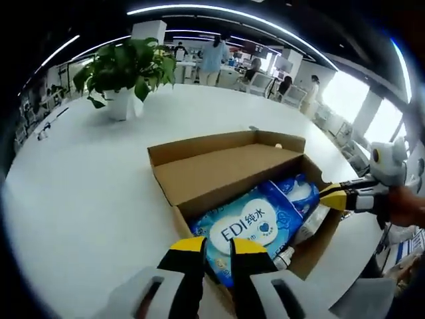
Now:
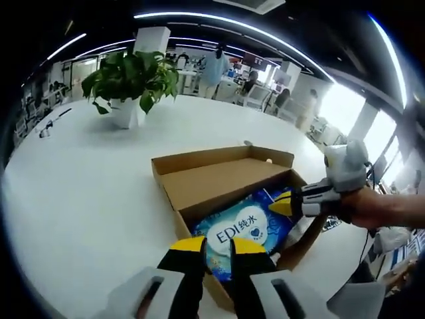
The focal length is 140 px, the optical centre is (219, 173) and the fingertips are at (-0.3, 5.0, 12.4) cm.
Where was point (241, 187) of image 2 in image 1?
[249, 176]
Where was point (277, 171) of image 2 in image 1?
[288, 156]
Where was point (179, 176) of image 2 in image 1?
[177, 166]
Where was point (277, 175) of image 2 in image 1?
[288, 161]
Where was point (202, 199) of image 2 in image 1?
[202, 191]
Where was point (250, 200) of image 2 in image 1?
[256, 192]
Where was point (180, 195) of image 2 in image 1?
[178, 188]
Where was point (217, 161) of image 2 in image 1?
[220, 148]
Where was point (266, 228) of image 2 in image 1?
[275, 222]
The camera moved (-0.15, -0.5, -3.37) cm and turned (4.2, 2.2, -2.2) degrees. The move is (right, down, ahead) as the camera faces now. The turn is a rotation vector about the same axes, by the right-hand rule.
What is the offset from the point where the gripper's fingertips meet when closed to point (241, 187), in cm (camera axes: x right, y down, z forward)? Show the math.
Match in image 1: (249, 176)
Lens distortion: small
Corrected for the turn = (249, 176) rotated by (-4.2, -2.2, 2.2) degrees = (243, 187)
Parallax in x = 243 − 241 = 2 px, too small to triangulate
Depth ≈ 22.6 cm
Right of the camera = (x − centre x) × depth ÷ focal length = (241 − 219) × 22.6 ÷ 140 = 3.6 cm
Down from the camera = (y − centre y) × depth ÷ focal length = (187 − 173) × 22.6 ÷ 140 = 2.3 cm
Offset = (right, down, depth) − fingertips = (3.6, 2.3, 22.6) − (-0.3, 5.0, 12.4) = (3.9, -2.7, 10.2) cm
Would the fingertips close on that exact spot? no
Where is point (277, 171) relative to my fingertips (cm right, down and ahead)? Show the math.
Match in image 1: (288, 156)
Lens distortion: small
Corrected for the turn = (288, 156) rotated by (-4.2, -2.2, 2.2) degrees = (281, 169)
Parallax in x = 281 − 277 = 4 px, too small to triangulate
Depth ≈ 29.8 cm
Right of the camera ≈ 13.3 cm
Down from the camera ≈ -0.5 cm
Offset = (right, down, depth) − fingertips = (13.3, -0.5, 29.8) − (-0.3, 5.0, 12.4) = (13.6, -5.5, 17.4) cm
Would the fingertips close on that exact spot? no
